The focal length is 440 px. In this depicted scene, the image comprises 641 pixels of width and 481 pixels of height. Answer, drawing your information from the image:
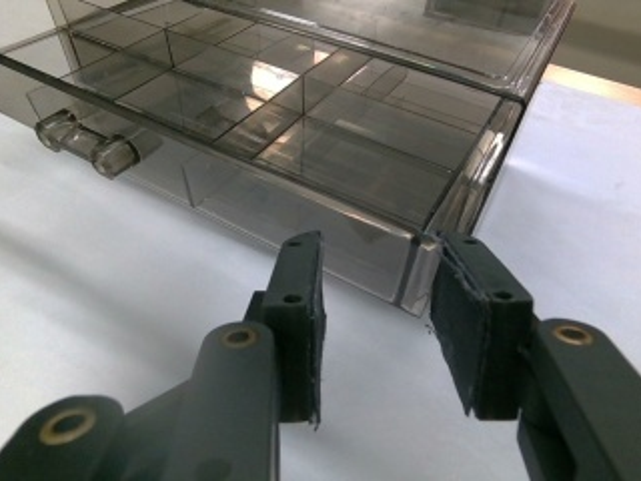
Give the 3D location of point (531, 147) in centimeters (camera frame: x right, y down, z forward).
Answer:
(14.8, -6.5, 29.6)

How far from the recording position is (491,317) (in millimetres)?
71

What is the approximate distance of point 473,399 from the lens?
0.253ft

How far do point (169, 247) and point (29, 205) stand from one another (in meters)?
0.084

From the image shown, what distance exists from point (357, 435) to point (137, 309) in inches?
4.30

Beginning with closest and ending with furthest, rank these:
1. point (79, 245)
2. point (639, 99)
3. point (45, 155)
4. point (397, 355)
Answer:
1. point (397, 355)
2. point (79, 245)
3. point (45, 155)
4. point (639, 99)

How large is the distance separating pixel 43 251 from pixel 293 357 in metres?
0.193

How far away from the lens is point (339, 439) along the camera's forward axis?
16.0cm

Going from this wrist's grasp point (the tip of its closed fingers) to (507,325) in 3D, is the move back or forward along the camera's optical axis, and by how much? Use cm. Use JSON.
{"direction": "back", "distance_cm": 4.0}

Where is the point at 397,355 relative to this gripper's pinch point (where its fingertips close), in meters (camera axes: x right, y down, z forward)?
(0.019, 0.043, 0.072)

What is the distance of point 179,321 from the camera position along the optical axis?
192 millimetres

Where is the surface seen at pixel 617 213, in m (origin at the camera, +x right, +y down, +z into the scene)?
(0.179, -0.016, 0.252)

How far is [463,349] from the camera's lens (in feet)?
0.264

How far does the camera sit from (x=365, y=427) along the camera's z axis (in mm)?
163

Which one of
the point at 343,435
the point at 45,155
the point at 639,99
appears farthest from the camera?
the point at 639,99

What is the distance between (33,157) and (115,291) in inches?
4.90

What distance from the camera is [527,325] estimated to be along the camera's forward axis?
71 millimetres

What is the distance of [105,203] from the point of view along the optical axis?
0.793 feet

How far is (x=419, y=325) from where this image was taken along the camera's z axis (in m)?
0.194

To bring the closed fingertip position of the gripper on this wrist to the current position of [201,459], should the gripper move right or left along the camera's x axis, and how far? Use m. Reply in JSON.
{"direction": "left", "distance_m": 0.027}

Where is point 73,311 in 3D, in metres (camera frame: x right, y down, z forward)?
(-0.107, 0.031, 0.194)

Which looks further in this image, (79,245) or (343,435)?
(79,245)

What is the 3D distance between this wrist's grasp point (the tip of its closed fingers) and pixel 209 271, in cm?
12.1

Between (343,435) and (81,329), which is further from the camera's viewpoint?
(81,329)

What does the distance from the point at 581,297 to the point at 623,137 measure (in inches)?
6.84

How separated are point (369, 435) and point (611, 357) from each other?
0.382 ft

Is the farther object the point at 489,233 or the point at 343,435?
the point at 489,233
